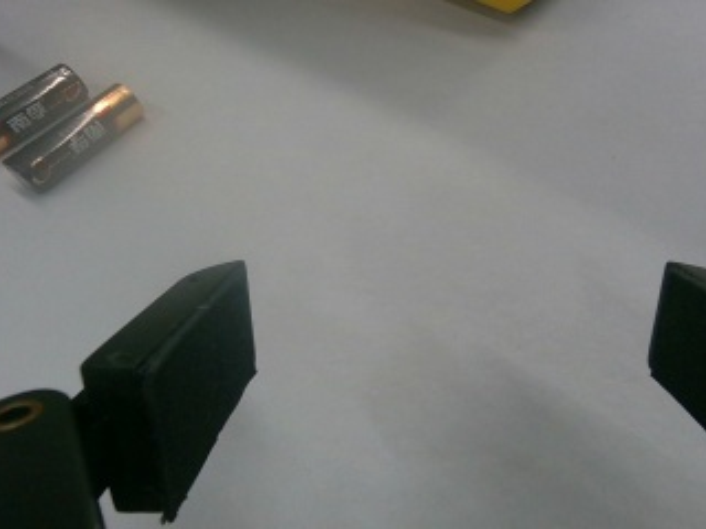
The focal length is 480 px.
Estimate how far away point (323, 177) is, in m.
0.167
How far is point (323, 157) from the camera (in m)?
0.172
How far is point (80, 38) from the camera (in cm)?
21.3
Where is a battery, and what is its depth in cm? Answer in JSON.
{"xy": [56, 153], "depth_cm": 16.3}
